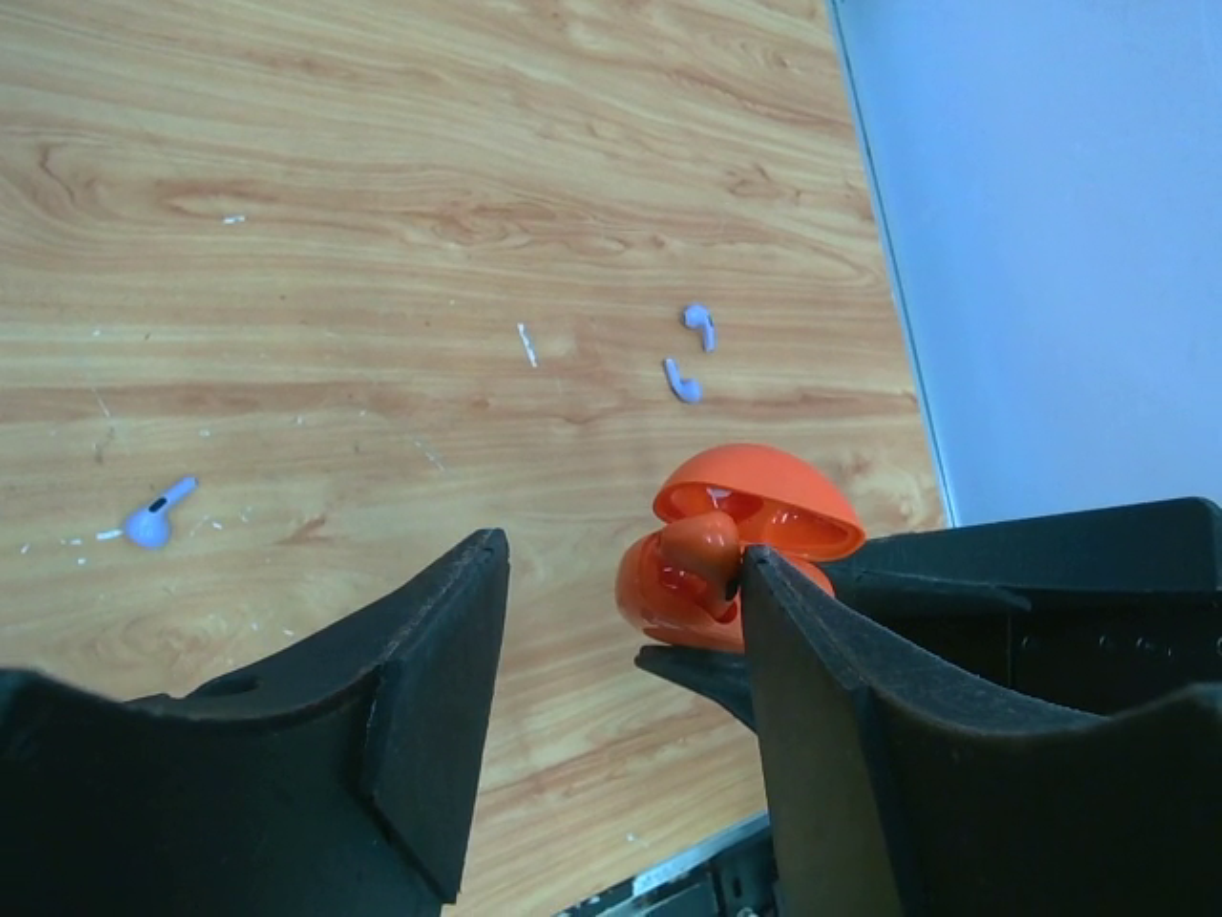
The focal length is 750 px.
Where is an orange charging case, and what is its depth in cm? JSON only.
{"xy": [739, 495], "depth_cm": 15.5}
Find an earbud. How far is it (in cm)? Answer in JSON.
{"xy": [146, 526], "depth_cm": 29.1}
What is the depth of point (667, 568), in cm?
15.8
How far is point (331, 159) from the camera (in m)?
0.38
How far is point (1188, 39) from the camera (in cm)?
55.3
